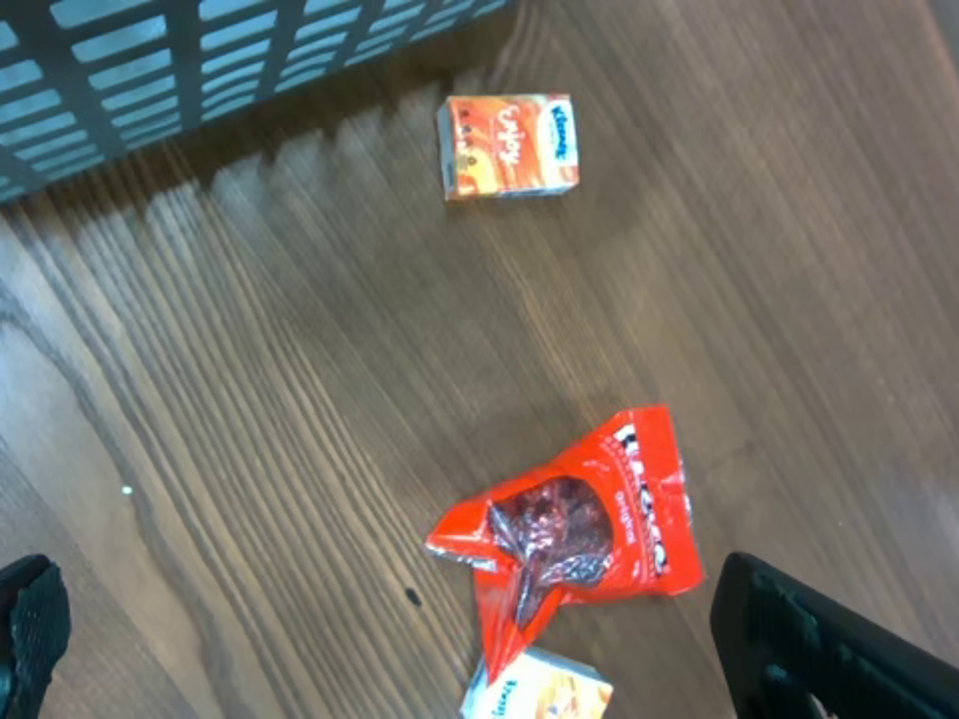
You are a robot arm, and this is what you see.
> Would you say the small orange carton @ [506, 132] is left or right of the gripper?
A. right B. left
A
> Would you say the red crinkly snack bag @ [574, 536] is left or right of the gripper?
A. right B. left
A
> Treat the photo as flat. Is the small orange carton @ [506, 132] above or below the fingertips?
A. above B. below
A
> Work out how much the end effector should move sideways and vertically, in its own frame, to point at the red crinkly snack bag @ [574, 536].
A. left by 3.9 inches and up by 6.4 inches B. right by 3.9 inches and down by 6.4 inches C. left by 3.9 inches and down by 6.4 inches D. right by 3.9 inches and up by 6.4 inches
B
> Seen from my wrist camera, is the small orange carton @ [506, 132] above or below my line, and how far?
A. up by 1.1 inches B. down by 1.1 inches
A
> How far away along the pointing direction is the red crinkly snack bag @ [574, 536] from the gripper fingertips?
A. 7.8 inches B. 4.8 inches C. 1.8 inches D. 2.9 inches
A
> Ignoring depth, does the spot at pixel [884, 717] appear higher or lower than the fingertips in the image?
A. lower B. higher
A
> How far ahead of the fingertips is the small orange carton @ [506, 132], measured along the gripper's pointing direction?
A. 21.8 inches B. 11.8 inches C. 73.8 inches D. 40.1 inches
B
